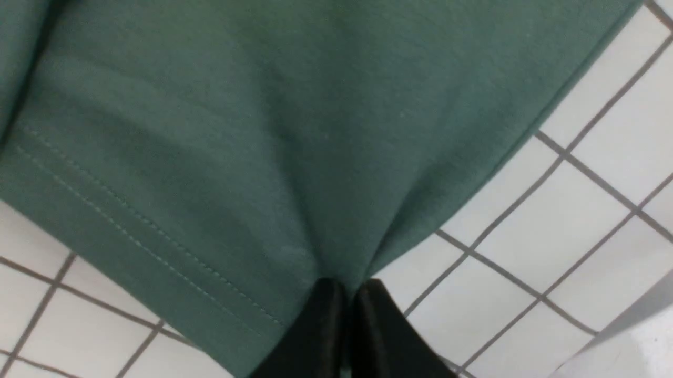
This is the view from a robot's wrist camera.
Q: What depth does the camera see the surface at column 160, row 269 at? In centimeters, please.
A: Its depth is about 16.4 cm.
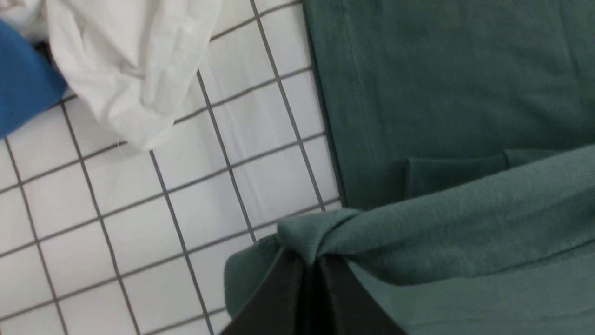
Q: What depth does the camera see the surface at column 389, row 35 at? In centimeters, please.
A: Its depth is about 24.9 cm.
